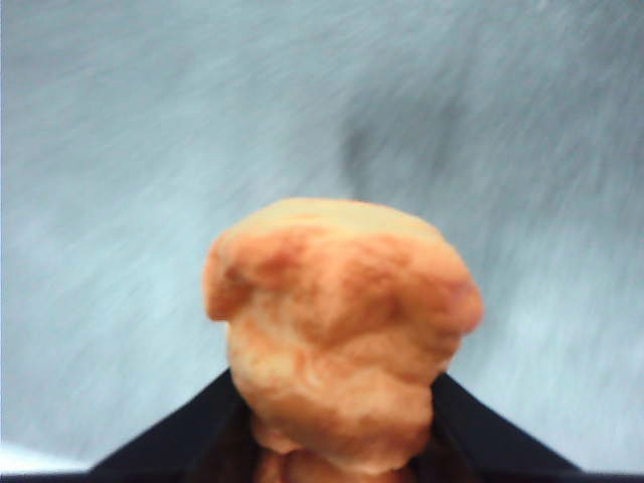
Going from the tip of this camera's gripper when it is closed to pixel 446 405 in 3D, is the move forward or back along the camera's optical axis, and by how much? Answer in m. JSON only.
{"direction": "back", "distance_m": 0.039}

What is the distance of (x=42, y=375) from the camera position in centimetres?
20.9

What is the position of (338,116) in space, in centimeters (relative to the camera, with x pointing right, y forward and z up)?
(0.3, 15.3, 4.2)

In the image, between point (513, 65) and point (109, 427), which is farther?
point (109, 427)

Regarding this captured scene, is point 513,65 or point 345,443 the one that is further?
point 513,65

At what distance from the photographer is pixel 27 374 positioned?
211 mm

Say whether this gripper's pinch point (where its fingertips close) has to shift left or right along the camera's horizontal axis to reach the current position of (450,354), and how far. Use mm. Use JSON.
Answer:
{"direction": "right", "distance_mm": 21}

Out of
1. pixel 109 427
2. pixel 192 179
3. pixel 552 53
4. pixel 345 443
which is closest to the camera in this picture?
pixel 345 443

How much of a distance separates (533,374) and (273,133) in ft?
0.416

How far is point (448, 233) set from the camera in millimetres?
156

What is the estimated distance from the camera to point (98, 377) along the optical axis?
20.3 centimetres

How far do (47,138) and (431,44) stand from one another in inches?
5.69

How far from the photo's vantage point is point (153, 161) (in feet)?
0.556

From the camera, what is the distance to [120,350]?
19.7 cm

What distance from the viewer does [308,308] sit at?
7.5 cm

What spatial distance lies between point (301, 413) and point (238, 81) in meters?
0.120

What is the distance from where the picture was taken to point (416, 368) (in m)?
0.080

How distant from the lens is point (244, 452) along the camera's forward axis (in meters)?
0.092

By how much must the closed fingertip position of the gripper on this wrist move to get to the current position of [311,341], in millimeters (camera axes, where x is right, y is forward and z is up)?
(-4, -48, 13)

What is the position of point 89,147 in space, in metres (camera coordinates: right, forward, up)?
(-0.091, 0.172, 0.035)

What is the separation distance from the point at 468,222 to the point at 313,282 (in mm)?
94

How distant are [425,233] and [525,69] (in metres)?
0.084

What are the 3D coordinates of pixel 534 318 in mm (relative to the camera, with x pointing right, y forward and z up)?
(71, 159, -27)

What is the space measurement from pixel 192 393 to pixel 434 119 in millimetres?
148

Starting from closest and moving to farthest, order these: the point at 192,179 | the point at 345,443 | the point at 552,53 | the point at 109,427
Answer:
the point at 345,443 < the point at 552,53 < the point at 192,179 < the point at 109,427

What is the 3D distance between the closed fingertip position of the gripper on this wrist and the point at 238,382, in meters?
0.048

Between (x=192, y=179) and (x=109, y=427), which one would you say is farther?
(x=109, y=427)
